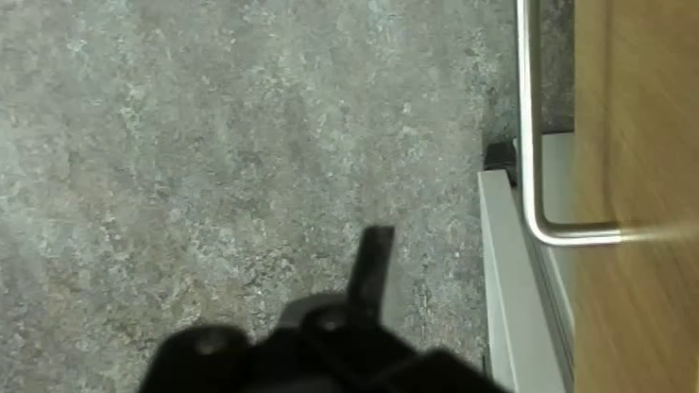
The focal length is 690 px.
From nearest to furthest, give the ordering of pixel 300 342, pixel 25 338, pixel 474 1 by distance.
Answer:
pixel 300 342 → pixel 474 1 → pixel 25 338

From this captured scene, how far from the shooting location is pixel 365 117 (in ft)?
3.34

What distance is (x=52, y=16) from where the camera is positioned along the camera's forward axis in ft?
3.35

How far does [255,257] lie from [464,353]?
1.249 feet

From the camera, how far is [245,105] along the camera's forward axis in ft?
3.40

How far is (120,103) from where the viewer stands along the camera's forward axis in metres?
1.06

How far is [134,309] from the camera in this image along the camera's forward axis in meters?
1.21

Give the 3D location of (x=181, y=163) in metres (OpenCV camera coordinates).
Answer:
(-0.249, -0.051, 1.091)

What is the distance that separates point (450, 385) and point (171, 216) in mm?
1079

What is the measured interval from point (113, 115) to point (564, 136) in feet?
2.16

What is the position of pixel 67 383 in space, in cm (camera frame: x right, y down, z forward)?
(-48.0, 32.0, 129.8)

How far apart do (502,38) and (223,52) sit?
1.295ft

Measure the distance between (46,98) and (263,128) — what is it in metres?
0.32

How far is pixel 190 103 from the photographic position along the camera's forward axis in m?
1.05

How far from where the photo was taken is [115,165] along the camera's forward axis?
110.7 centimetres

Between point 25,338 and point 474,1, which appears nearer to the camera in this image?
point 474,1

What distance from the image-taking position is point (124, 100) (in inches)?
41.76

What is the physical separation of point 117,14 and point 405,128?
43.1 centimetres

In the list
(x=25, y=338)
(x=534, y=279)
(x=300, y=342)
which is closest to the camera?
(x=300, y=342)

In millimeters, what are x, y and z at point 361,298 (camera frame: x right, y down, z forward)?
(2, 18, 126)

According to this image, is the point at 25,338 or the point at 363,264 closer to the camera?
the point at 363,264

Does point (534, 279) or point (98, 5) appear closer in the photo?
point (534, 279)

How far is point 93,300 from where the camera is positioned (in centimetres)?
121.8
